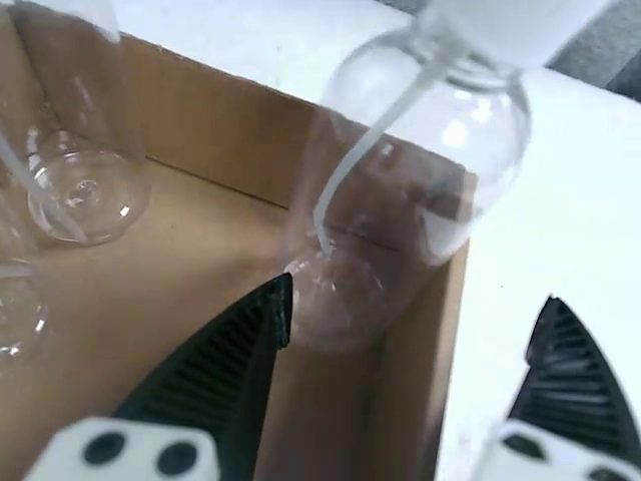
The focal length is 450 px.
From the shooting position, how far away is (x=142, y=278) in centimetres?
16.0

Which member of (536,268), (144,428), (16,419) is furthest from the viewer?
(536,268)

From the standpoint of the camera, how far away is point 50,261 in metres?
0.156

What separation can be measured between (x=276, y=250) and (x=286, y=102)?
58 millimetres

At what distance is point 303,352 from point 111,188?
0.316 ft

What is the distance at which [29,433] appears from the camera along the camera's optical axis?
127 mm

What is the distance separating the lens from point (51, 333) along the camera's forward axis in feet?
0.471

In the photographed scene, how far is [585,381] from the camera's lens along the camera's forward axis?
9.1cm

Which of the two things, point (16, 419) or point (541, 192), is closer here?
point (16, 419)

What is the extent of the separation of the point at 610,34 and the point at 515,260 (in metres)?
0.174

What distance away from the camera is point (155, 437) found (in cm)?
7.4

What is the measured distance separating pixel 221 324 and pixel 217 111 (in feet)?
0.270

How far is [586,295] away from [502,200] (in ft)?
0.183

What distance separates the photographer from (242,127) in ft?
0.520

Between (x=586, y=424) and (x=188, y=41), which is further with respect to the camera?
(x=188, y=41)

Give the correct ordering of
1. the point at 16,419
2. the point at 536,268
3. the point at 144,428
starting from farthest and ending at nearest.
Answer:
the point at 536,268 > the point at 16,419 > the point at 144,428

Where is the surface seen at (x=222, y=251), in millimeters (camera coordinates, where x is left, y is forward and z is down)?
(42, 172, 4)

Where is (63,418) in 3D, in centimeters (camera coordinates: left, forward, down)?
(7.9, 13.2, 5.2)

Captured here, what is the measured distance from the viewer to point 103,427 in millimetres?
75

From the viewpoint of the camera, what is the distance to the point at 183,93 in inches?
6.10

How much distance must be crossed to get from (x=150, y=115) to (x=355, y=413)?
12.9 cm

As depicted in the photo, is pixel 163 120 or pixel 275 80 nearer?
pixel 163 120

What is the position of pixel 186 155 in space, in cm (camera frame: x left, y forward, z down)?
(5.8, 17.9, -3.4)
